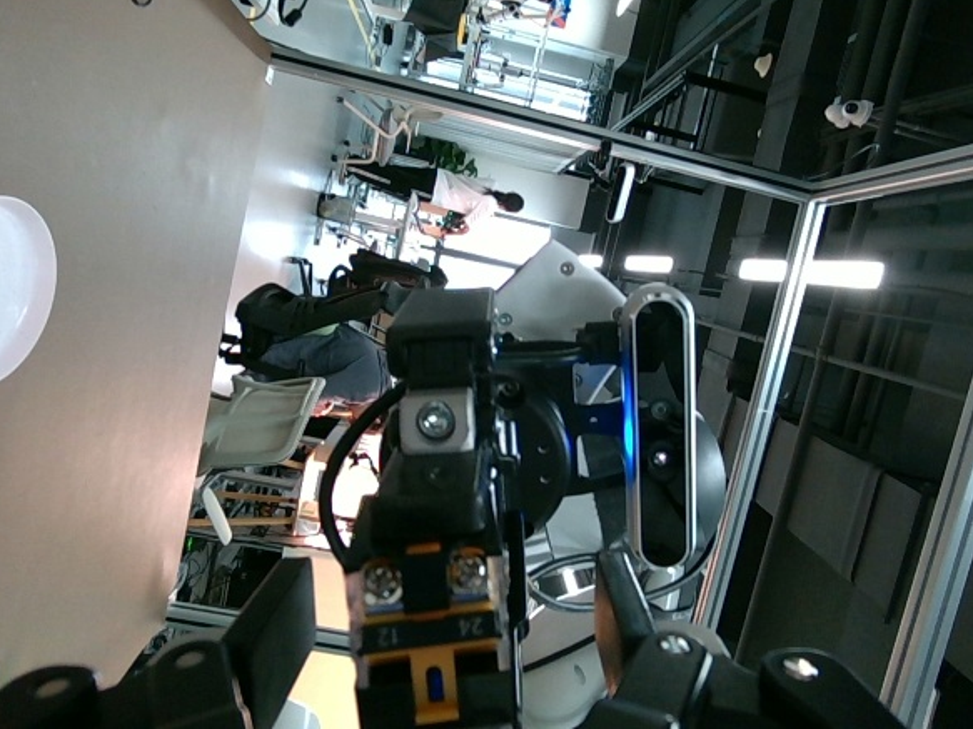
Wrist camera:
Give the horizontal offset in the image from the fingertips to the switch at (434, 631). 4 mm left, approximately.
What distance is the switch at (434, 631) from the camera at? Around 143 mm.
